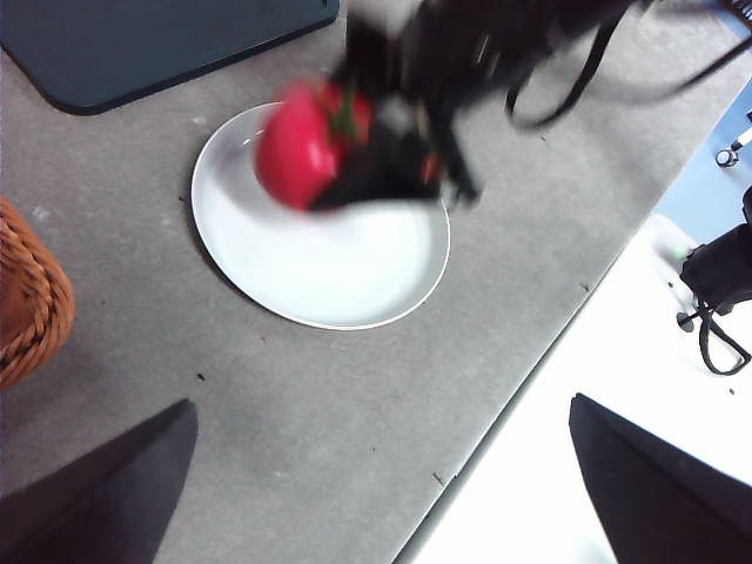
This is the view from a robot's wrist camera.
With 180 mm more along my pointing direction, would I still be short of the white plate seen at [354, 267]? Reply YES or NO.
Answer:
YES.
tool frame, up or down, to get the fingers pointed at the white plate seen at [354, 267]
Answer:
Down.
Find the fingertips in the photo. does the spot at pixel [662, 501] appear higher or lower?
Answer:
Lower.
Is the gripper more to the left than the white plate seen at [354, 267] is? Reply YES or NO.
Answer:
NO.
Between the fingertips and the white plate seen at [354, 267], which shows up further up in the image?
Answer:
The white plate seen at [354, 267].
